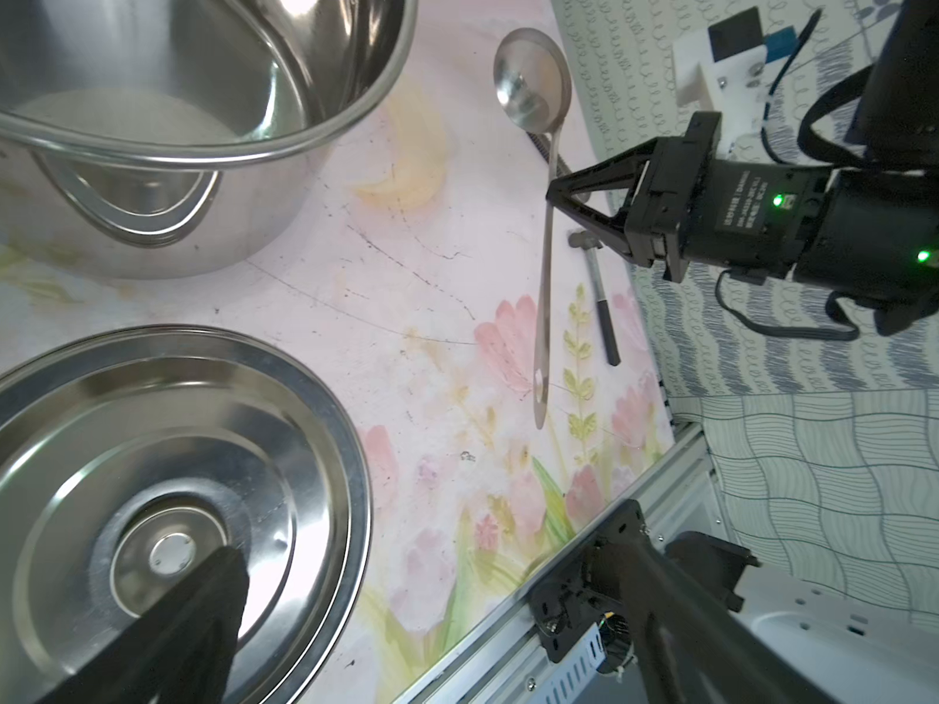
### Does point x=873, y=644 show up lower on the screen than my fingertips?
yes

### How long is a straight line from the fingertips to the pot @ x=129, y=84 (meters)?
0.356 m

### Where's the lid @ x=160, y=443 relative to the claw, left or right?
left

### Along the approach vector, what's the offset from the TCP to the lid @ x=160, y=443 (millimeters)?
131 mm

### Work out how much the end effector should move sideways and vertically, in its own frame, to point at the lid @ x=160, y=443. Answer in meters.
0.169 m left and 0.076 m down

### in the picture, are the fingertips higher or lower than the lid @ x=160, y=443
lower

